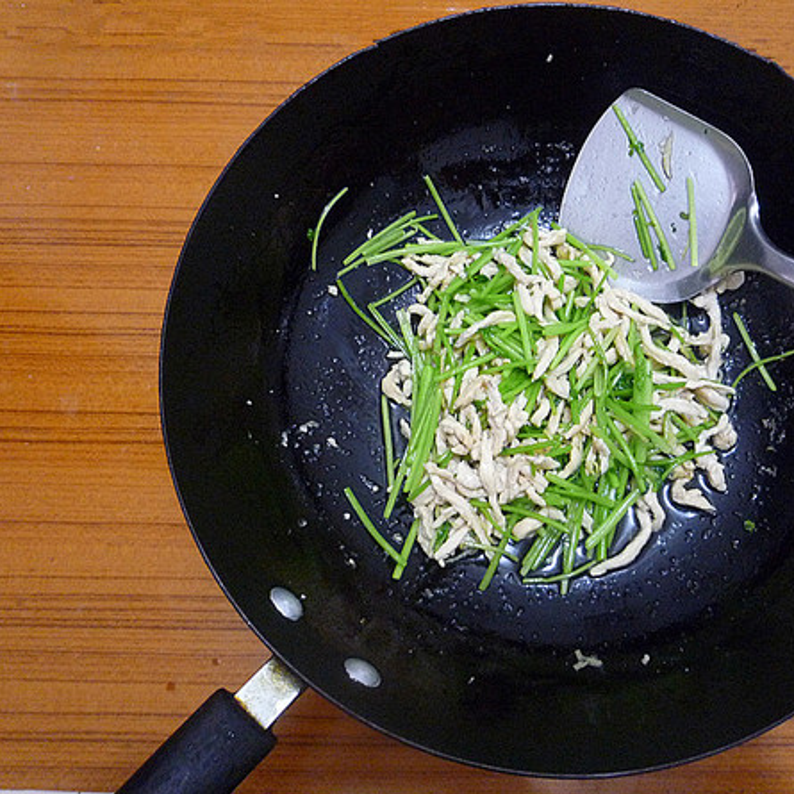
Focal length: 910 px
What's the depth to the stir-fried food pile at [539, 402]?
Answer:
40.4 cm
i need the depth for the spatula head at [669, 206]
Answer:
40.5 cm
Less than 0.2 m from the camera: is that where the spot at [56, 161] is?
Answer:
no
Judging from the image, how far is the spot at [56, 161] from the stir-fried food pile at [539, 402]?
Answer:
25.4 cm
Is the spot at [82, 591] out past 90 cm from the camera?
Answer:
no
